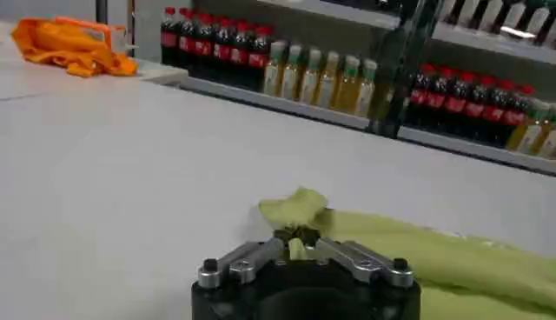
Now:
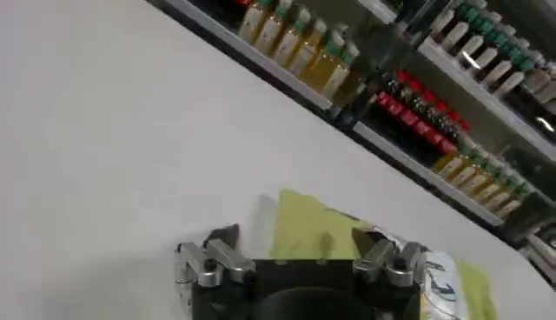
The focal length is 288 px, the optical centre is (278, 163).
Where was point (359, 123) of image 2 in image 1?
[402, 128]
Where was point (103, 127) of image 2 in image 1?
[154, 173]
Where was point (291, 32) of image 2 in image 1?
[308, 72]
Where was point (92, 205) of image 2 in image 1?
[150, 222]
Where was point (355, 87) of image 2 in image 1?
[384, 97]
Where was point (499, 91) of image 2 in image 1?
[548, 40]
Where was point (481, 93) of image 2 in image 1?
[527, 49]
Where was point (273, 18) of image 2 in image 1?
[289, 67]
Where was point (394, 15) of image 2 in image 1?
[398, 19]
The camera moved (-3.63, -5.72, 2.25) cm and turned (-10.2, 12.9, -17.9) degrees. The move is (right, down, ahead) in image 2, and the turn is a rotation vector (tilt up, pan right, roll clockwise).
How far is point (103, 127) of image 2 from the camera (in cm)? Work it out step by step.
Same point in image 1: (154, 173)
Lens distortion: small
With the camera's turn undone = (154, 173) rotated by (10.2, -12.9, 17.9) degrees = (76, 63)
Shift in y = 63 - 127 = -64 px
Pixels from centre = 63 - 163 = -100 px
Depth = (focal length × move down - pixels from centre × move ahead) / shift = (288 × (-5.72) - (-100) × 2.25) / (-64) = (-1647.36 - (-225)) / (-64) = -1422.36 / (-64) = 22.2 cm
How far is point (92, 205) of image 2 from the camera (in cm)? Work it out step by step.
Same point in image 1: (150, 222)
Lens distortion: small
With the camera's turn undone = (150, 222) rotated by (10.2, -12.9, 17.9) degrees = (59, 117)
Shift in y = 117 - 205 = -88 px
Pixels from centre = 117 - 163 = -46 px
Depth = (focal length × move down - pixels from centre × move ahead) / shift = (288 × (-5.72) - (-46) × 2.25) / (-88) = (-1647.36 - (-103.5)) / (-88) = -1543.86 / (-88) = 17.5 cm
